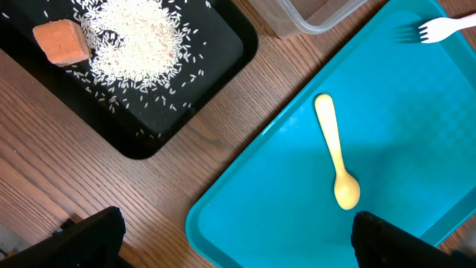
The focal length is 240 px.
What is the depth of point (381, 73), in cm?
29.6
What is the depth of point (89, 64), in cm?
26.2
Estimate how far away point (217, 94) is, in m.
0.285
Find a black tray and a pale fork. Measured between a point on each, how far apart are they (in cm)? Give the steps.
Black tray: at (227, 32), depth ≈ 27.1 cm
Pale fork: at (440, 27), depth ≈ 27.1 cm
Difference across the image ≈ 24.1 cm
Depth difference = 27.1 - 27.1 = 0.0 cm
Straight-line distance = sqrt(difference across the image^2 + depth difference^2) = sqrt(24.1^2 + 0.0^2) = 24.1 cm
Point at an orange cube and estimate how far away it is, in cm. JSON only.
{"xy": [58, 34], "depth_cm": 23.3}
